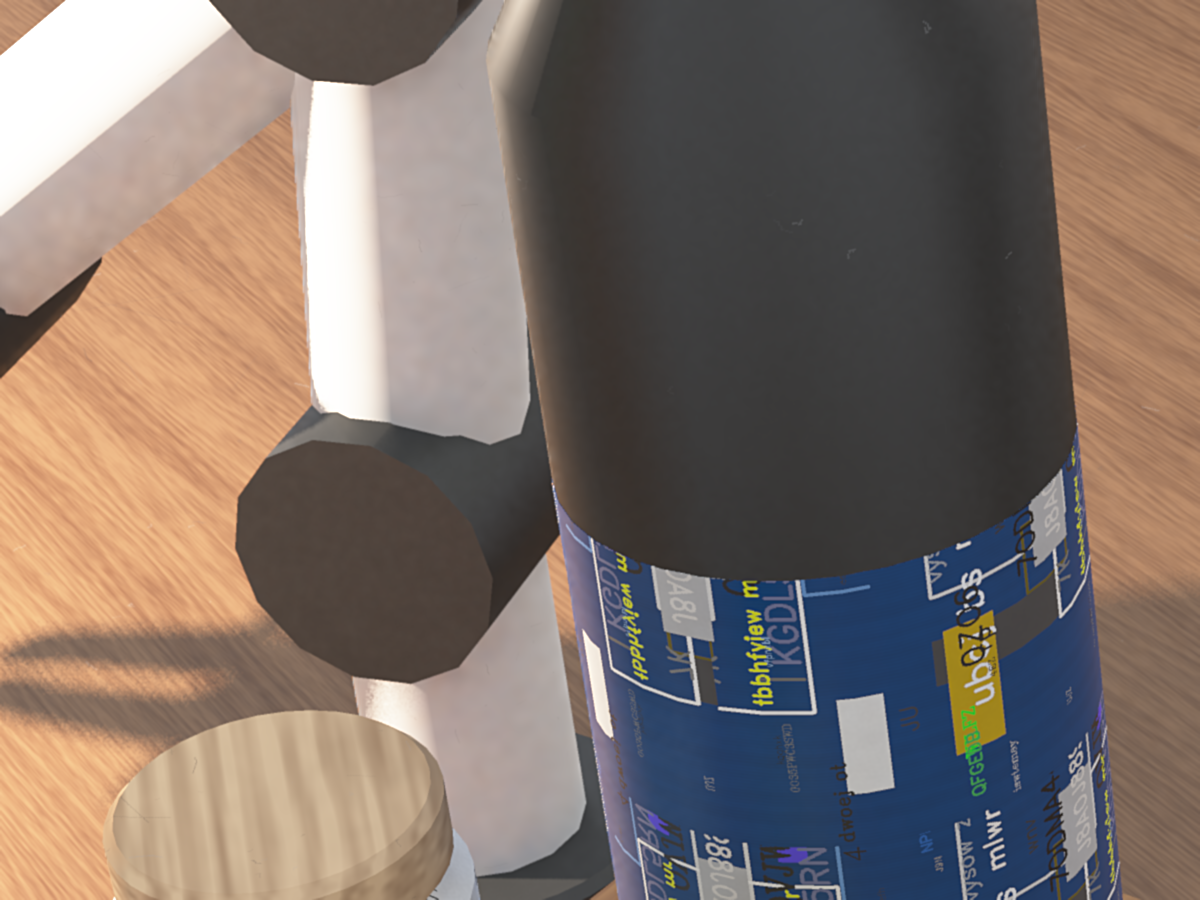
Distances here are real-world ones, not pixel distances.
the spot at pixel [135, 152] to the spot at pixel [414, 292] straight line: 0.11 m
depth to the spot at pixel [894, 54]: 0.73 m
depth reading for the spot at pixel [1129, 25]: 2.43 m
measured depth of the spot at pixel [615, 854]: 0.83 m
the spot at pixel [197, 189] z distance from camera: 2.40 m
the spot at pixel [809, 629]/the spot at pixel [414, 292] closer to camera: the spot at pixel [809, 629]
